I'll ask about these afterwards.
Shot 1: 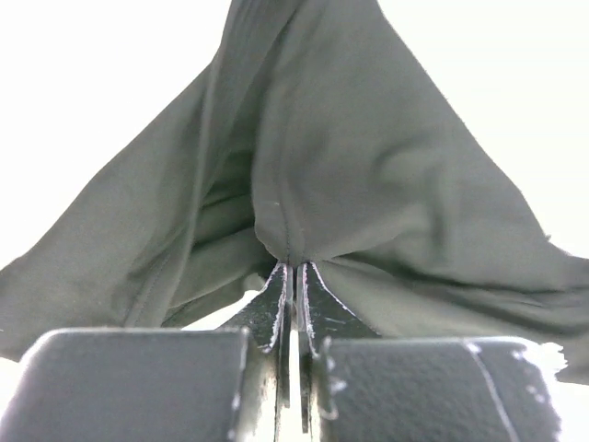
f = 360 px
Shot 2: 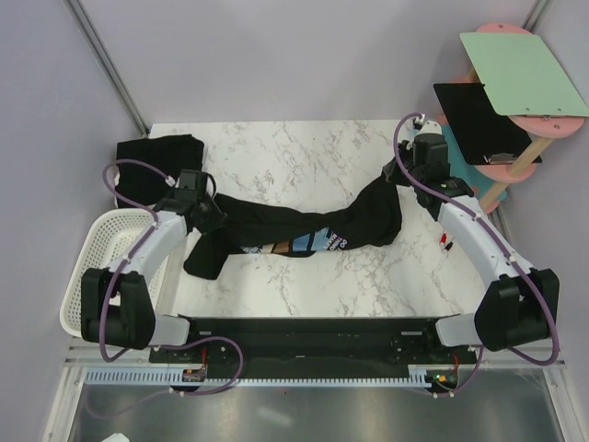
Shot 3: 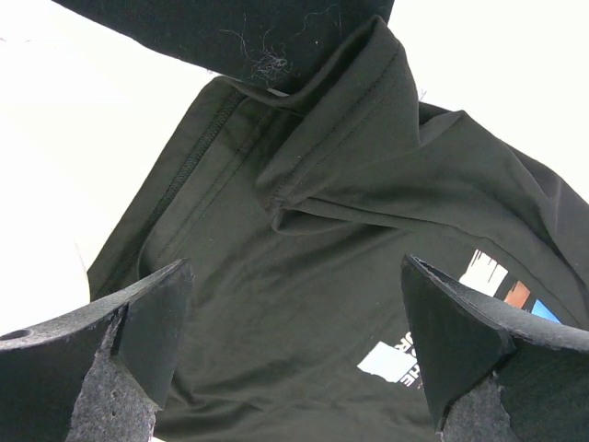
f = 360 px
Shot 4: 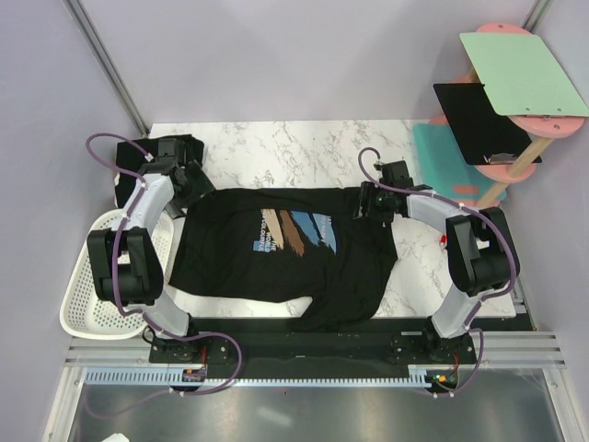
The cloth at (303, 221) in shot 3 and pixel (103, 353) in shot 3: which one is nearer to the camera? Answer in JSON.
{"value": "pixel (103, 353) in shot 3"}
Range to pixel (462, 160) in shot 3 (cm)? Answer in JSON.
{"value_cm": 24.5}
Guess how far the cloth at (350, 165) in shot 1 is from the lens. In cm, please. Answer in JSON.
{"value_cm": 22.0}
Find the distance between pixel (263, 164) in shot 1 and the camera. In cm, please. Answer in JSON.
{"value_cm": 20.5}
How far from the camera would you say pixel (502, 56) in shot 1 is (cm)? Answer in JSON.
{"value_cm": 23.7}
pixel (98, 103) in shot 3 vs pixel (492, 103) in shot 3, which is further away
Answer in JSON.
{"value": "pixel (492, 103) in shot 3"}
